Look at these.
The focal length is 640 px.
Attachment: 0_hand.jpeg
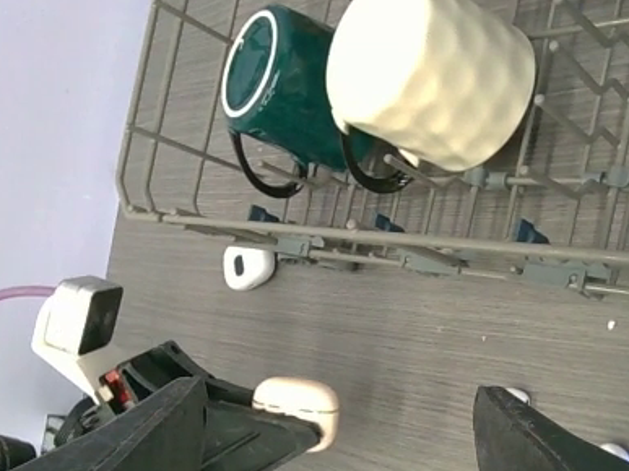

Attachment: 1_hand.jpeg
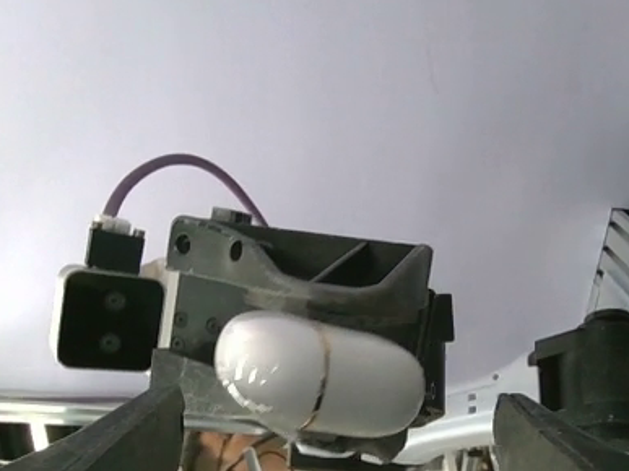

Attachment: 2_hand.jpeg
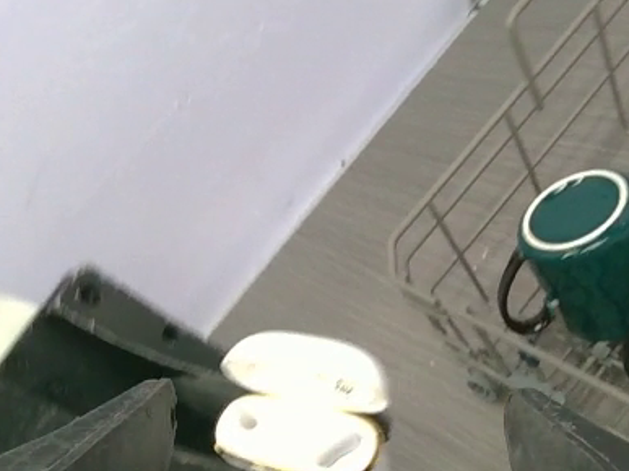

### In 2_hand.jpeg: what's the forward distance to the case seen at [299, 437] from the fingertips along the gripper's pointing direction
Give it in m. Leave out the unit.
0.010

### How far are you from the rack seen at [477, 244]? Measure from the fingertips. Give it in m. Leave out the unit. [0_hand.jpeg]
0.107

